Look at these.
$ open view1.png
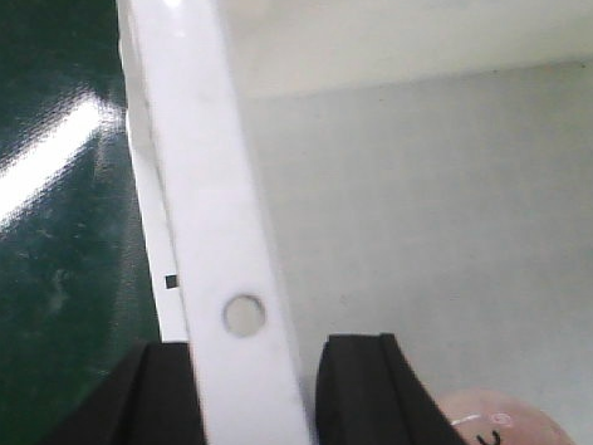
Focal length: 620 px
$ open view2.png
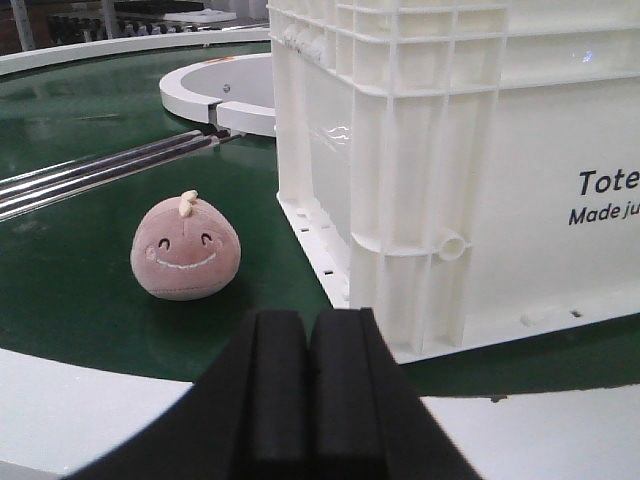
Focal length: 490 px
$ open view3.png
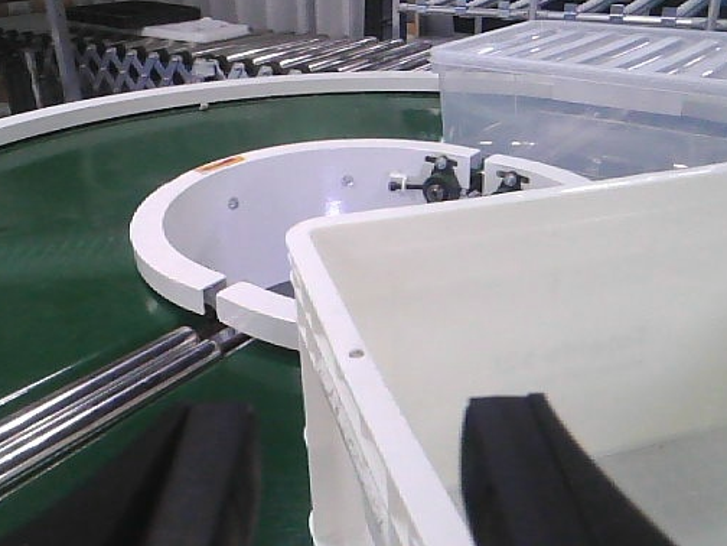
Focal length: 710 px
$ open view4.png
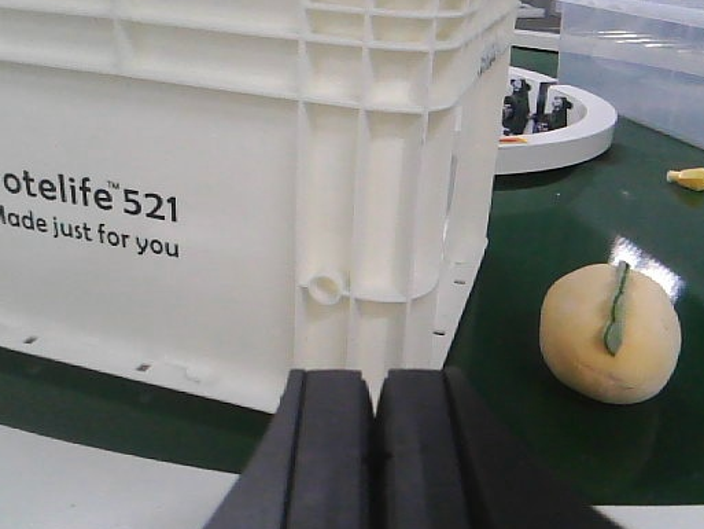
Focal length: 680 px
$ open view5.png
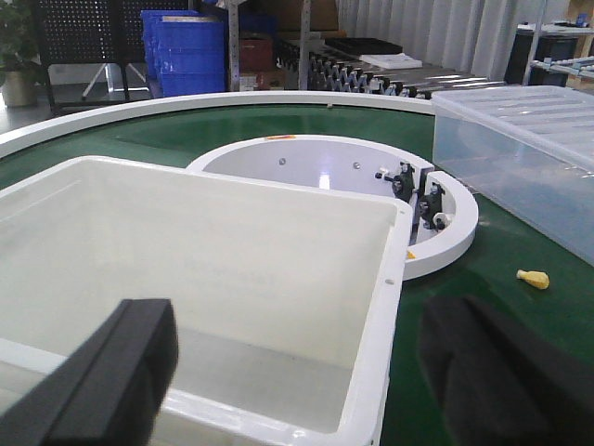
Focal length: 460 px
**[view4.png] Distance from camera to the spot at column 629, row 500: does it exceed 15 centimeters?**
Yes

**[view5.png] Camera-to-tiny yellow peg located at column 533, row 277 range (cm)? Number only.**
71.8

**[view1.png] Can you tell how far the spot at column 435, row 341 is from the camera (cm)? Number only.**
33.0

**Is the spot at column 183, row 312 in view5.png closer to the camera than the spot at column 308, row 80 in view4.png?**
No

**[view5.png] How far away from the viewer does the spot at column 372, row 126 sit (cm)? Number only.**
151.1

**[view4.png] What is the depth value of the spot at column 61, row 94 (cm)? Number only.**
33.7

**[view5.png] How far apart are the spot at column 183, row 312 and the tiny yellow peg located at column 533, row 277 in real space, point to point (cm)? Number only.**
52.9

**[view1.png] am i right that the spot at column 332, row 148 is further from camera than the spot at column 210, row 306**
Yes

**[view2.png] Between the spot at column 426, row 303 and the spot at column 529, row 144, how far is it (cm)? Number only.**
11.1

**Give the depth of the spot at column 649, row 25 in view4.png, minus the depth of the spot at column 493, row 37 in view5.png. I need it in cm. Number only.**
-163.3

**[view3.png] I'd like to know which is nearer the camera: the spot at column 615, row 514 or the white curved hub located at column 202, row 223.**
spot at column 615, row 514

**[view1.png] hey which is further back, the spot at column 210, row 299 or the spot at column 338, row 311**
spot at column 338, row 311

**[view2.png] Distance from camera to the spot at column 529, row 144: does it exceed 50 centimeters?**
No

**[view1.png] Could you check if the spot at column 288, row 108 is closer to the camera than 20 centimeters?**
No

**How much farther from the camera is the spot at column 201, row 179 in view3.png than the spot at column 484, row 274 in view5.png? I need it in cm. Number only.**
32.4

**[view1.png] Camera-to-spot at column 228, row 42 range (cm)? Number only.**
11.3

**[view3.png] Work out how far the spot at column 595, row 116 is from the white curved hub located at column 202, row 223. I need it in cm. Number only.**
60.9

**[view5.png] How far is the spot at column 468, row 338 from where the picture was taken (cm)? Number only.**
10.1

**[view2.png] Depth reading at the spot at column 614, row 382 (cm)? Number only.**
30.1

